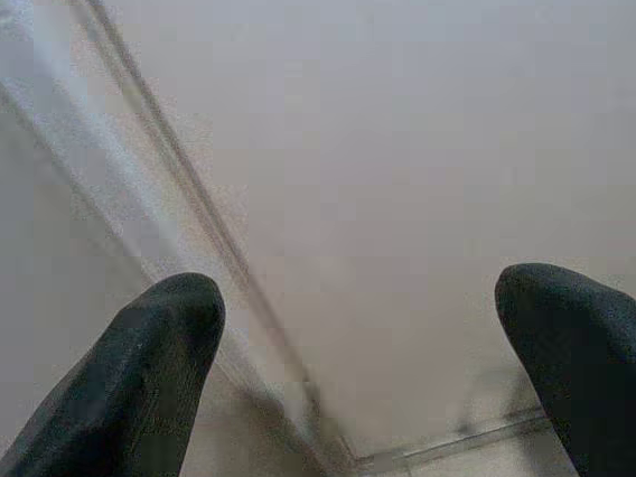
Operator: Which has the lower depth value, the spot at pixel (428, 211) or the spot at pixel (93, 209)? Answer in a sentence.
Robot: From the camera's viewpoint, the closer of the spot at pixel (428, 211) and the spot at pixel (93, 209) is the spot at pixel (93, 209).
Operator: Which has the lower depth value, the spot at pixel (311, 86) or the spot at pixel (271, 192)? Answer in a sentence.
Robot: From the camera's viewpoint, the closer of the spot at pixel (311, 86) and the spot at pixel (271, 192) is the spot at pixel (311, 86).
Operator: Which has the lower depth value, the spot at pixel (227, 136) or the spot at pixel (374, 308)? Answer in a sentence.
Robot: From the camera's viewpoint, the closer of the spot at pixel (227, 136) and the spot at pixel (374, 308) is the spot at pixel (227, 136).
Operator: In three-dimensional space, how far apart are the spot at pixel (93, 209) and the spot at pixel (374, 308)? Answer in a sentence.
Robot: Going straight from the spot at pixel (93, 209) to the spot at pixel (374, 308) covers 32.3 centimetres.
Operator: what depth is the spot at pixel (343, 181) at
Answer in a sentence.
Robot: The spot at pixel (343, 181) sits 41.1 centimetres from the camera.
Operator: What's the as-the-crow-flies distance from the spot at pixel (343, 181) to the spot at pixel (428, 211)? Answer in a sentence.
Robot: The spot at pixel (343, 181) and the spot at pixel (428, 211) sit about 9.2 centimetres from each other.
